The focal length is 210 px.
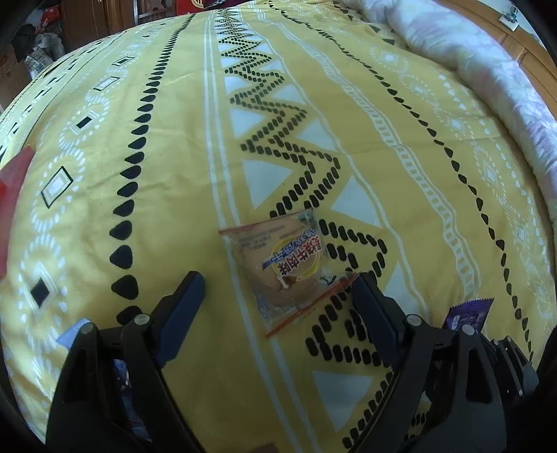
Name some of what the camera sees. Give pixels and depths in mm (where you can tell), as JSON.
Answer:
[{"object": "clear-wrapped round cake snack", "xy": [285, 267]}, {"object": "yellow patterned bedspread", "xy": [174, 157], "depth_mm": 147}, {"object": "blue snack packet", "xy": [75, 336]}]

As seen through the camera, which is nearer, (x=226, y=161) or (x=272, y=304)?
(x=272, y=304)

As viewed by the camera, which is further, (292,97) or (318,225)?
(292,97)

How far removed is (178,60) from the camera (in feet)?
0.76

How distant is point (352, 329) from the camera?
100 millimetres

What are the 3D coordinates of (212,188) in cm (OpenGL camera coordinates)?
(-4.1, 2.2, -13.7)

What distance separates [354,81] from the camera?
0.23m

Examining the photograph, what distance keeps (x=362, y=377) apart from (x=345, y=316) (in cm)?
3.9

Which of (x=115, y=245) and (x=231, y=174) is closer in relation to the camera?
(x=115, y=245)

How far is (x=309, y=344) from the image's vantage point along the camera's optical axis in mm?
95

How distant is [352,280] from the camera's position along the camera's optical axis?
0.373 ft

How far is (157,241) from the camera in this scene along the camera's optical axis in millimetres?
113

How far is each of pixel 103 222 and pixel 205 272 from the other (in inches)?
3.34

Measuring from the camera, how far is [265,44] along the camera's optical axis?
0.896ft

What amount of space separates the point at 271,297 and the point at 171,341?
0.180ft

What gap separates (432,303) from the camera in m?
0.11

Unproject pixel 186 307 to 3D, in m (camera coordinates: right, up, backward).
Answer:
(-0.039, -0.038, -0.083)

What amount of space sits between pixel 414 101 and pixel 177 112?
324 millimetres
